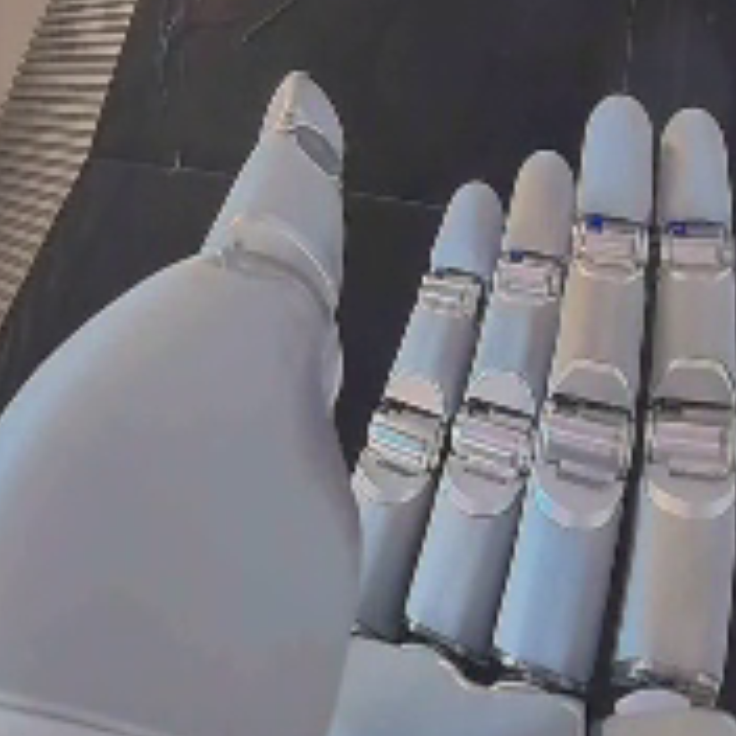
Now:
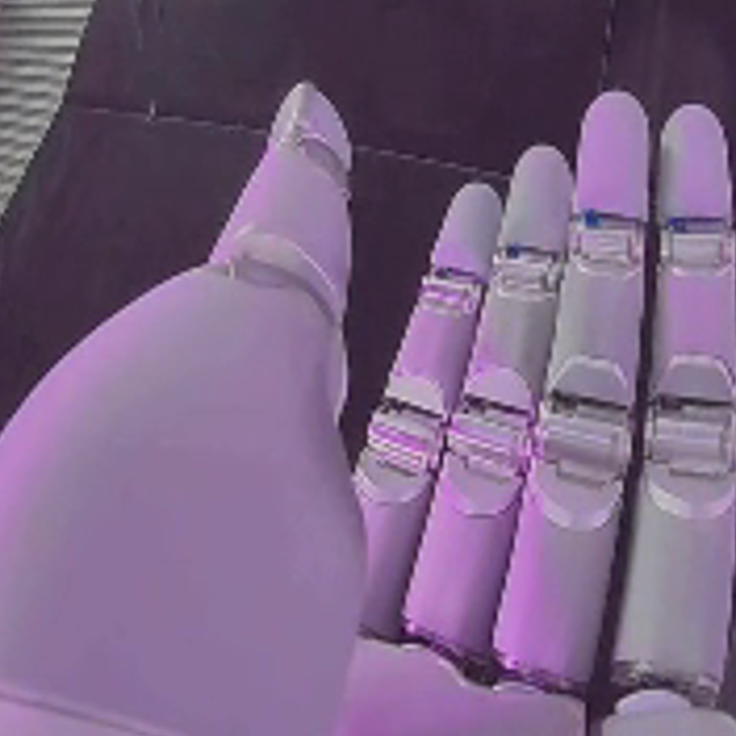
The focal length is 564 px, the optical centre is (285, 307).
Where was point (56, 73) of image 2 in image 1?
[82, 125]
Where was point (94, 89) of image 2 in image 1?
[119, 142]
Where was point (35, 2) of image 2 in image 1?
[61, 54]
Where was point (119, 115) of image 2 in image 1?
[145, 167]
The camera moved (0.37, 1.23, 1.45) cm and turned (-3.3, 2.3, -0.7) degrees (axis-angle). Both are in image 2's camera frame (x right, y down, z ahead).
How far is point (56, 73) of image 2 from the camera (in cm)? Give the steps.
Match in image 1: (82, 125)
Lens distortion: too large to triangulate
Estimated depth: about 115.9 cm
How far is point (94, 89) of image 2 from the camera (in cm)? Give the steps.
Match in image 1: (119, 142)
Lens distortion: too large to triangulate
Estimated depth: about 108.2 cm
